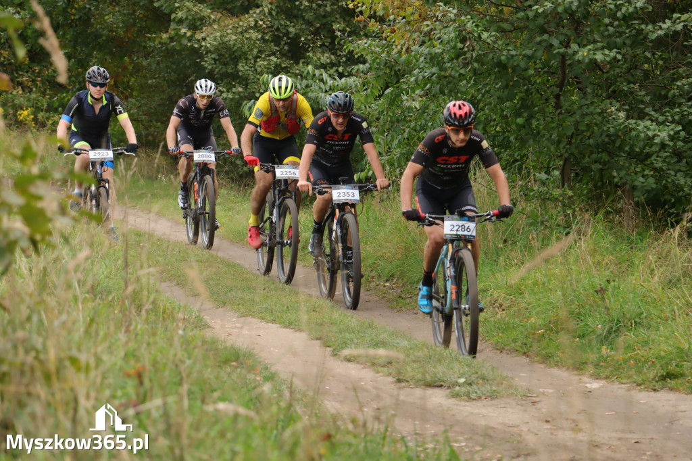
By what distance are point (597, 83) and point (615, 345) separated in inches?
236

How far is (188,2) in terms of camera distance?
31.1 meters

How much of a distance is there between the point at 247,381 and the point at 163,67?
28291 mm

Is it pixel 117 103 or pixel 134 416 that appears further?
pixel 117 103

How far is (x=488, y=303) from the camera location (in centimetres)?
1491

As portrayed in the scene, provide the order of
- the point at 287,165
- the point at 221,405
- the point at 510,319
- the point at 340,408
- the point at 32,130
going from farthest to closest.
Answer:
the point at 32,130
the point at 287,165
the point at 510,319
the point at 340,408
the point at 221,405

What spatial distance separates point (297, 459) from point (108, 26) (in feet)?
108

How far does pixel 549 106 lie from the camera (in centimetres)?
1716

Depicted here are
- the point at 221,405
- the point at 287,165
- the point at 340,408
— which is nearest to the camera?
the point at 221,405

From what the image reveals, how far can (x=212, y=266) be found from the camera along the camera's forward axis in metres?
17.8

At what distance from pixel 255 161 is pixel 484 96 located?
2879 mm

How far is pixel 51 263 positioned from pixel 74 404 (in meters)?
4.01

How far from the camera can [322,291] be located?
17.0 m

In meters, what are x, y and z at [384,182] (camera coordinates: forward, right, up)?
(15.39, 0.41, 0.52)

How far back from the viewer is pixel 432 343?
1345 cm

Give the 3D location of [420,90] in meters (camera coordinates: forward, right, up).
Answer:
(17.77, 0.92, 1.72)

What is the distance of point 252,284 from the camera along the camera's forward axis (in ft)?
54.1

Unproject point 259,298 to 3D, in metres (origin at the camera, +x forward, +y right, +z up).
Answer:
(15.29, -0.91, -0.72)

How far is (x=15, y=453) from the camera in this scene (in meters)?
5.42

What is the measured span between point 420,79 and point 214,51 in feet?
51.1

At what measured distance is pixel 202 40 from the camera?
30719 mm

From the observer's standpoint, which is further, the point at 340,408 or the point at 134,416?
the point at 340,408

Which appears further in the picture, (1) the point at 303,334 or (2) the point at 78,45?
(2) the point at 78,45
